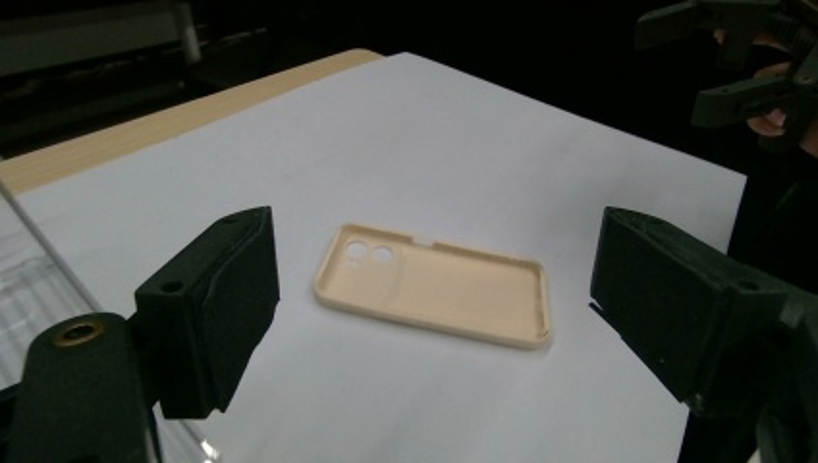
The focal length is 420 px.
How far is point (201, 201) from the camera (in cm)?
36.1
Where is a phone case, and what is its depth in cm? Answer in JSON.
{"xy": [396, 276], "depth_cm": 32.2}
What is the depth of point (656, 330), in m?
0.082
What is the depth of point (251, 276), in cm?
8.7
